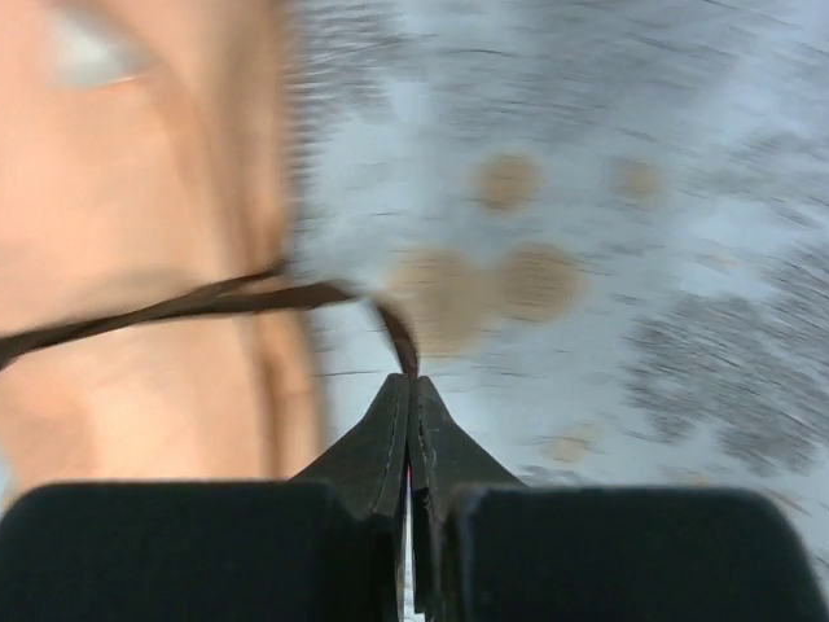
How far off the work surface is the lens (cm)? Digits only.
21.0
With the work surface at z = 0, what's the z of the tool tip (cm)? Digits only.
7.7
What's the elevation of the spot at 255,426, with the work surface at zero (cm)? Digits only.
1.8
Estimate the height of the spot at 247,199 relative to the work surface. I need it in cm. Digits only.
1.9
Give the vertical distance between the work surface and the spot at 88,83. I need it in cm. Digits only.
5.2
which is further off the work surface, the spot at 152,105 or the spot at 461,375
spot at 152,105
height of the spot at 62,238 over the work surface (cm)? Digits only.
4.0
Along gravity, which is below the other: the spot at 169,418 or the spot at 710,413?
spot at 710,413
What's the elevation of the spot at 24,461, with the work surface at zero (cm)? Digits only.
3.1
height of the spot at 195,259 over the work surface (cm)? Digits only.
2.8
